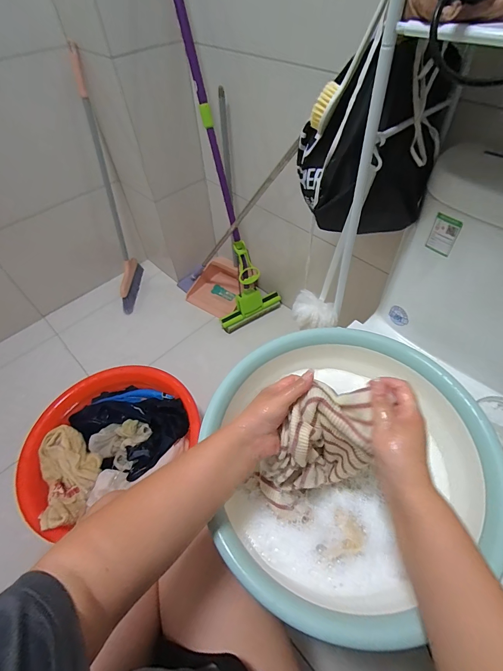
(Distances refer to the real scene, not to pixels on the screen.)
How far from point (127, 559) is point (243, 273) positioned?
99.7 centimetres

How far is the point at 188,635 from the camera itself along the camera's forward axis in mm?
439

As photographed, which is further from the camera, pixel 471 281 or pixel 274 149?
pixel 274 149

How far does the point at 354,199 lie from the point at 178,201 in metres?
0.97

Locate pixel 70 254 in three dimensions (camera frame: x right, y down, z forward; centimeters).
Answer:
(-82.6, -36.9, 147.2)

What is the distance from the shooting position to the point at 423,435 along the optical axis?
33.9 centimetres

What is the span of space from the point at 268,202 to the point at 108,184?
25.31 inches

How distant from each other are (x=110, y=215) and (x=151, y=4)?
0.71 meters

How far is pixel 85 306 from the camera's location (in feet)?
4.70

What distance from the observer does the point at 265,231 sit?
1348 millimetres

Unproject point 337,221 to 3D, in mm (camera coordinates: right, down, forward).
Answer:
(159, -211, 597)

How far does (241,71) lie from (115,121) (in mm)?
534

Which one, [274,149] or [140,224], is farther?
[140,224]

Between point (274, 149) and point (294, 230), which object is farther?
point (294, 230)

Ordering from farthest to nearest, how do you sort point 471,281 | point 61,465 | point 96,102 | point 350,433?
point 96,102 > point 61,465 > point 471,281 > point 350,433

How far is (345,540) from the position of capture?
0.42 metres

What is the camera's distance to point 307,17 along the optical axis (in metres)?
1.02

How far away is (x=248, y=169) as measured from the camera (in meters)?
1.17

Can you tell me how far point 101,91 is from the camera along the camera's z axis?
3.731 feet

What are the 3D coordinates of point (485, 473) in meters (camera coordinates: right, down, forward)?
(0.284, 0.168, 0.392)

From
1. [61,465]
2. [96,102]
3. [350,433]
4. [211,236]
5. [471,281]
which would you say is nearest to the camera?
[350,433]

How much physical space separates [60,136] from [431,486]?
155.9 centimetres

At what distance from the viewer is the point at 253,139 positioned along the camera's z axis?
3.615 ft
